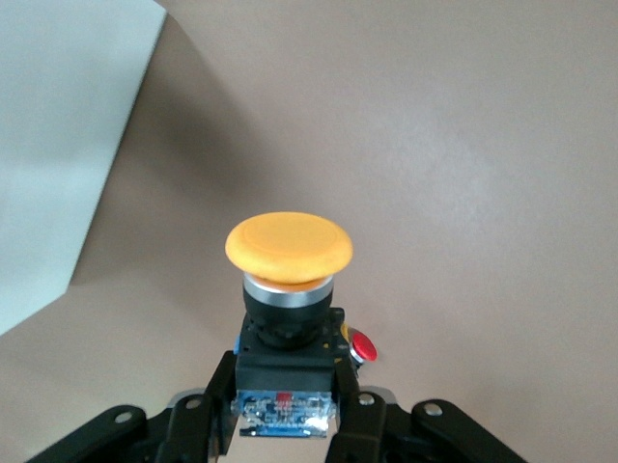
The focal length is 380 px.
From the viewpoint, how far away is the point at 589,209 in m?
0.409

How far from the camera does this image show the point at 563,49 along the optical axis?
0.365 metres

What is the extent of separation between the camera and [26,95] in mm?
252

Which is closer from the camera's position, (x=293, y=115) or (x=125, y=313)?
(x=293, y=115)

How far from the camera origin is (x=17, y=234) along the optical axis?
1.028ft

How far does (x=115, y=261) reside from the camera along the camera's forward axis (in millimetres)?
451

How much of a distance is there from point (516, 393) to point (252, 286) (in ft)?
1.647

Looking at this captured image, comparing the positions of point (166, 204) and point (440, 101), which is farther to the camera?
point (166, 204)

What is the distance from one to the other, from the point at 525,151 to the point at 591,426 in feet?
1.253

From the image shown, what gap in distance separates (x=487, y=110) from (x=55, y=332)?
0.586 metres

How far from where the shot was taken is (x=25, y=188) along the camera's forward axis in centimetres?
29.5

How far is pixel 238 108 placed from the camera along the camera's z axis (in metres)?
0.395

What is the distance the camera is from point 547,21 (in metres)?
0.359

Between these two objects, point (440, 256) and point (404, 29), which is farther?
point (440, 256)

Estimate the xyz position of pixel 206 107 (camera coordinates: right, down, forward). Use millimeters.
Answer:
(-112, -134, 396)

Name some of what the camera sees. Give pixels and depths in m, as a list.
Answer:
- yellow button [288, 249]: 0.110 m
- red button [362, 348]: 0.439 m

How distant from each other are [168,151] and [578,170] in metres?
0.446

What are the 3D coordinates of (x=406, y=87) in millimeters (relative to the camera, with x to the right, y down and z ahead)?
(97, -150, 382)
